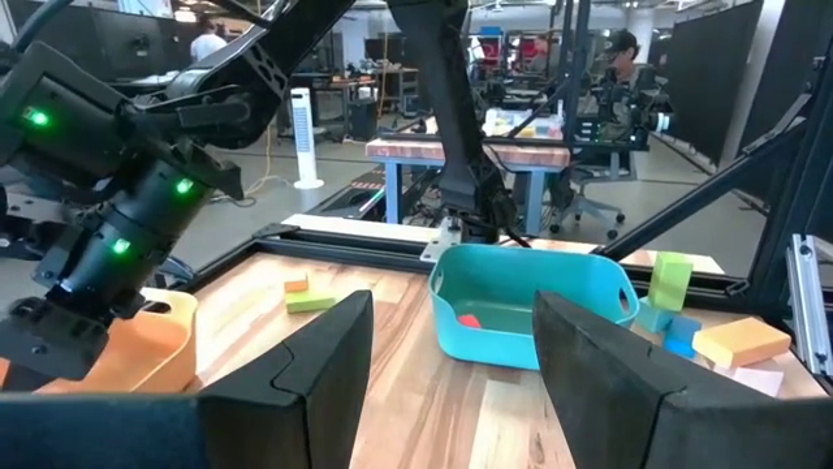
Operator: With y growing downward, would a filter keeping objects whose y is greater than the y of the orange block located at 742,343 keep the green block located at 672,266?
Robot: no
Operator: A hand reaching in from which edge of the photo is more likely to knock the orange tray located at 154,352, left or right?
Robot: left
Operator: Someone sharing the camera's viewpoint is told to glance toward the orange tray located at 154,352. With 12 o'clock straight ahead, should they glance nearer 3 o'clock or 9 o'clock?
Robot: 9 o'clock
Operator: After exchanging the two side halves of this picture, would the left half contain the green block located at 672,266?
Robot: yes
